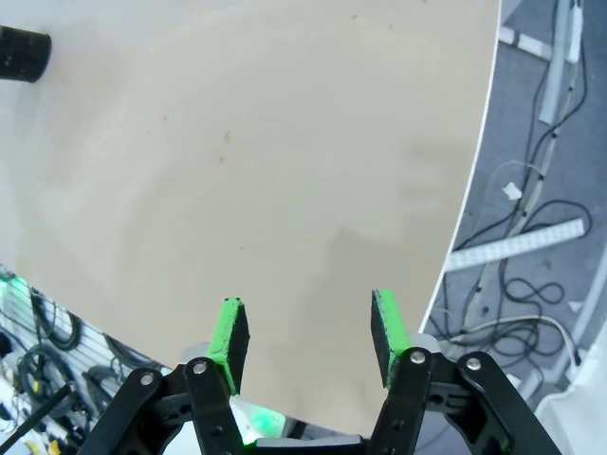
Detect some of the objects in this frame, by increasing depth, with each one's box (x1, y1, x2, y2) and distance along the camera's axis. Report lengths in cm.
- black cable: [103, 334, 161, 370], 58.6 cm
- black cable: [82, 365, 120, 415], 63.6 cm
- black cable: [29, 288, 82, 351], 64.6 cm
- black cable: [17, 345, 79, 418], 68.2 cm
- black cable: [429, 199, 593, 374], 109.6 cm
- white power strip: [445, 218, 584, 272], 109.9 cm

